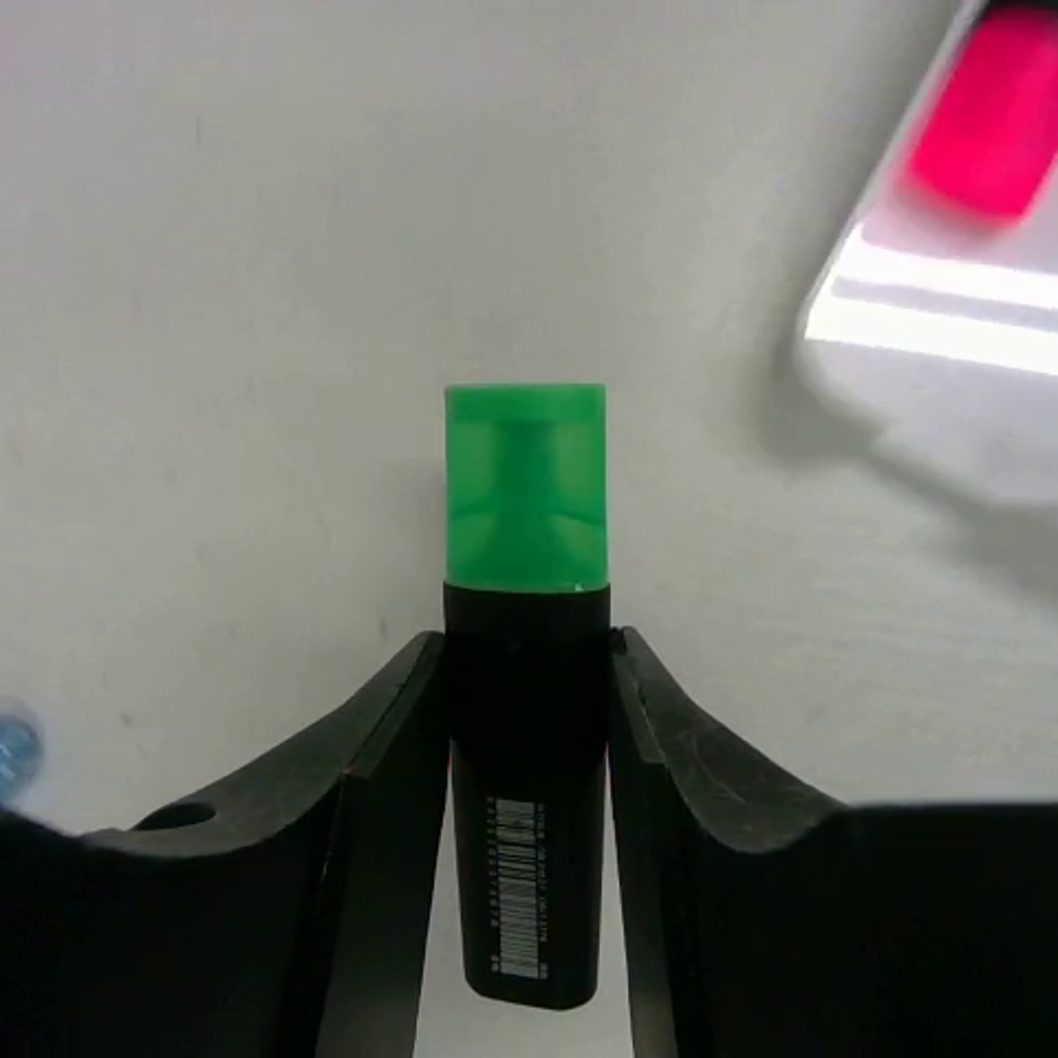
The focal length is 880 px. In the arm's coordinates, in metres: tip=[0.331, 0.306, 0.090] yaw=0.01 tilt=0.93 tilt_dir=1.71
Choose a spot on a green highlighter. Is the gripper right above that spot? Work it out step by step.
Green highlighter: at (527, 510)
Going straight down, the gripper lands at: (531, 648)
Offset right in the picture ~ 0.004 m
Offset up in the picture ~ 0.023 m
Picture right, in the arm's axes = (cos(yaw), sin(yaw)) = (cos(0.01), sin(0.01)) = (1.000, 0.010)
Picture up, in the arm's axes = (-sin(yaw), cos(yaw)) = (-0.010, 1.000)
Move = offset right * picture right + offset up * picture up = 0.004 * (1.000, 0.010) + 0.023 * (-0.010, 1.000) = (0.004, 0.023) m
Target = tip + move = (0.331, 0.306) + (0.004, 0.023) = (0.335, 0.329) m
Distance to move = sqrt(0.004**2 + 0.023**2) = 0.023 m
Lined up (within 0.02 m)? 0.023 >= 0.02, so no
